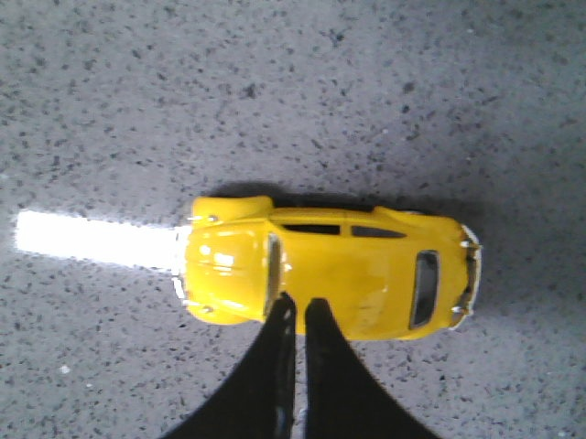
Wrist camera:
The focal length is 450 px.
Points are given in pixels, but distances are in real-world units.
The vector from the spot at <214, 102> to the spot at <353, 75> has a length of 5.5 cm.
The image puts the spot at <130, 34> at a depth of 17.4 cm.
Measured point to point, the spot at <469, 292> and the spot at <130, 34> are 15.9 cm apart.
